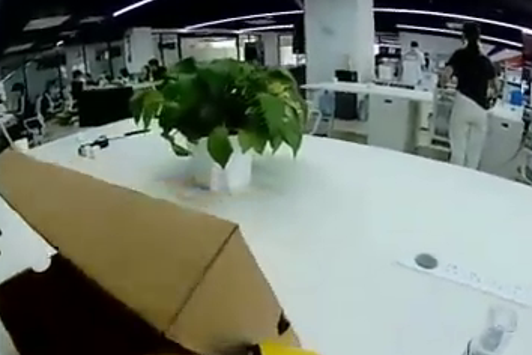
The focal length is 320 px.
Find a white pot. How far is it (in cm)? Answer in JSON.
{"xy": [229, 179], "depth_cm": 69.4}
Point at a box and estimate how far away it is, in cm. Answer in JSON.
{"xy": [194, 274], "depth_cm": 8.7}
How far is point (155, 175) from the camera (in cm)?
82.4
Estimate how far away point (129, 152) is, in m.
1.059
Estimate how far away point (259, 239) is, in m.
0.513
